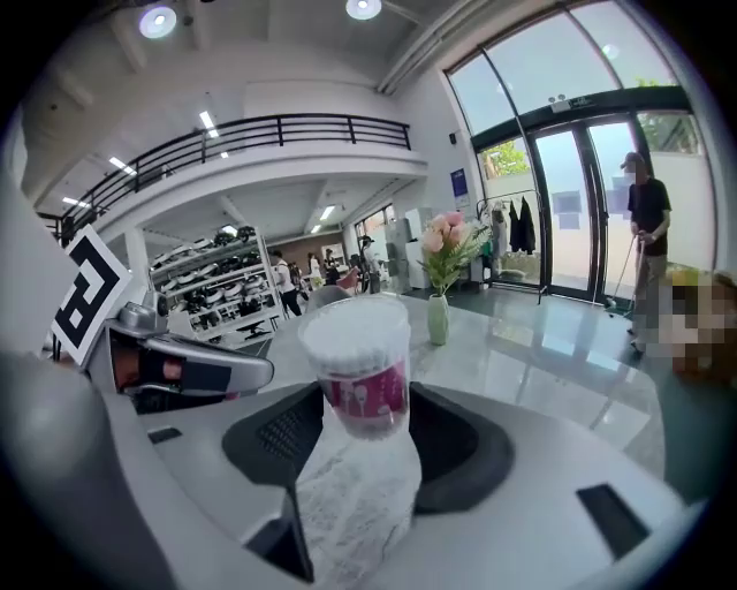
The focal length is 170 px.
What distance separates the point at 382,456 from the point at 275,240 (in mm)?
5957

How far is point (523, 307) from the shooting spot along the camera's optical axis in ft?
5.966

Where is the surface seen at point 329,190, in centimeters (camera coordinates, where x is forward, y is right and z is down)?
(352.3, -85.7, -246.5)

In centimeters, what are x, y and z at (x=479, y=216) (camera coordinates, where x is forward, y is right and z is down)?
(232.2, 176.7, -131.9)

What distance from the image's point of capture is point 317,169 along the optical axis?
217.7cm

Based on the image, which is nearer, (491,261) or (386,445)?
(386,445)

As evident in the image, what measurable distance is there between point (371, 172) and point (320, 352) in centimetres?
326.9

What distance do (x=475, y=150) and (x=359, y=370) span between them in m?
3.771

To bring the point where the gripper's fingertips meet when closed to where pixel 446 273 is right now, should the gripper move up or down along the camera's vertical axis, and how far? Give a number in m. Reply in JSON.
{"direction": "up", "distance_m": 0.109}

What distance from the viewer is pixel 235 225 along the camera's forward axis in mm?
3367

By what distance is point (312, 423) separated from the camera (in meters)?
0.078

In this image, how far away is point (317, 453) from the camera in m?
0.201

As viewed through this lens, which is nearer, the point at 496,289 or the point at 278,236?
the point at 496,289

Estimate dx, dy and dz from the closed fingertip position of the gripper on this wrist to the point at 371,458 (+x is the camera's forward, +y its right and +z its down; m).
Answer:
(0.081, 0.012, 0.162)

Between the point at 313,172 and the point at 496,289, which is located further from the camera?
the point at 496,289

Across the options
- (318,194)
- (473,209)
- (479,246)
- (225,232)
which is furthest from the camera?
(318,194)

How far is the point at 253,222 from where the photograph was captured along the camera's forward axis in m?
3.997

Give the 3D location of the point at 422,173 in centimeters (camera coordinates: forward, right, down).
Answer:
(291.5, 107.0, -248.8)

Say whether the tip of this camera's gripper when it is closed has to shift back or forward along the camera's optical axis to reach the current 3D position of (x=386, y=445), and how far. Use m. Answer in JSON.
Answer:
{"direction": "forward", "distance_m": 0.097}

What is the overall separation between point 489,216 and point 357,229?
386.1 centimetres

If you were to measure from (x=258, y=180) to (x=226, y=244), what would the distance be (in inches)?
39.21

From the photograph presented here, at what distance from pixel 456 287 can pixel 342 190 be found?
130.29 inches

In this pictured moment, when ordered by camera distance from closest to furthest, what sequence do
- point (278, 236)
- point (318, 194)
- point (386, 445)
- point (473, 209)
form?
point (386, 445) < point (473, 209) < point (318, 194) < point (278, 236)

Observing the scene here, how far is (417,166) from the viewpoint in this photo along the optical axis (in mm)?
2845

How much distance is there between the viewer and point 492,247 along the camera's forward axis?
2334mm

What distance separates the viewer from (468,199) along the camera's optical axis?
242.7 centimetres

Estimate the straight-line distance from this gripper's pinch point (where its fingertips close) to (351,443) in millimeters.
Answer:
194
